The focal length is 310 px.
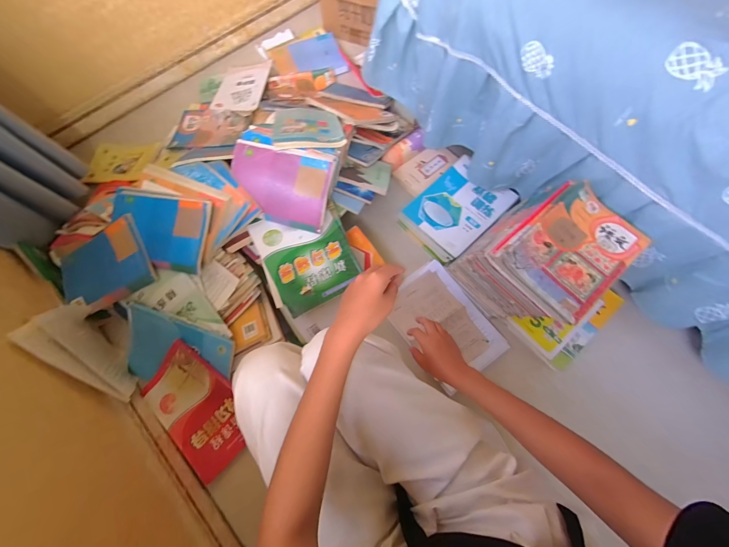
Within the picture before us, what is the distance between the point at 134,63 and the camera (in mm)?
1077

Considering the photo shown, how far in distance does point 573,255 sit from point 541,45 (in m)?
0.410

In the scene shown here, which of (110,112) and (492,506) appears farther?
(110,112)

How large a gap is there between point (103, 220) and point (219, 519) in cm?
82.6

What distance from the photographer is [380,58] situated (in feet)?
3.081

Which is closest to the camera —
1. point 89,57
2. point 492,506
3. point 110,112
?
point 492,506

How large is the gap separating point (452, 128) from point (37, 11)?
119.7cm

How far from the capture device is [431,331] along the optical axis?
58.1 cm

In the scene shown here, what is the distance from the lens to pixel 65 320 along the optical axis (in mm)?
716

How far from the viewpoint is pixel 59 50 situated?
92.8 centimetres

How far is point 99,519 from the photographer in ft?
1.723

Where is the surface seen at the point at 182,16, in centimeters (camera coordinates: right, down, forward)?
(-65.4, -92.5, 110.4)

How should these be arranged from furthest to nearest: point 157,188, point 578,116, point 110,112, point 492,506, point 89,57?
point 110,112
point 89,57
point 157,188
point 578,116
point 492,506

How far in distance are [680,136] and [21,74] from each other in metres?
1.630

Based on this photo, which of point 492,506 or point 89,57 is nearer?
point 492,506

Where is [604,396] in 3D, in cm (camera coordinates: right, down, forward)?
(64.8, 33.1, 82.9)

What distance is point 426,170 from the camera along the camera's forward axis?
3.367 ft

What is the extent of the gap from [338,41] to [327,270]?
3.461ft

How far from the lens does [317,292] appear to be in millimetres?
755

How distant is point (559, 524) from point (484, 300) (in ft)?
1.600

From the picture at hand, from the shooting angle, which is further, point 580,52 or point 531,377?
point 531,377

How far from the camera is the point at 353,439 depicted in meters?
0.435

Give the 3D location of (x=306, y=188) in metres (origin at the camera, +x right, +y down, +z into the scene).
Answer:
(-0.145, -0.212, 0.764)
